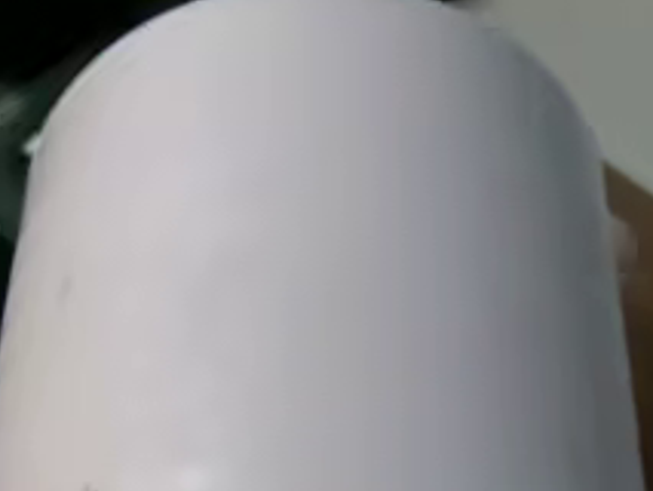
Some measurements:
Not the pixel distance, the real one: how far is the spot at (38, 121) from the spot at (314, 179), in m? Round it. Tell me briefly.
Straight-line distance, the spot at (38, 121) to the spot at (314, 179): 0.10 metres.
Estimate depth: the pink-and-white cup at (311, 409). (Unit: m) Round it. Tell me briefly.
The pink-and-white cup at (311, 409) appears at a camera distance of 0.08 metres.
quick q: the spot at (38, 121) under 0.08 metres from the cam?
No
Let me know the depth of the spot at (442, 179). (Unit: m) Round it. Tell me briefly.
The distance from the camera to the spot at (442, 179) is 0.09 metres.
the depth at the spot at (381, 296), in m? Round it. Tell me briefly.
Relative to the camera, the spot at (381, 296) sits at a depth of 0.08 metres.
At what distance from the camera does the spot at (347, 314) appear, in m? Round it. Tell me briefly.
The spot at (347, 314) is at a depth of 0.08 metres.
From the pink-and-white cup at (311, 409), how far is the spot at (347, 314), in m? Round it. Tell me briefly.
The pink-and-white cup at (311, 409) and the spot at (347, 314) are 0.01 metres apart.
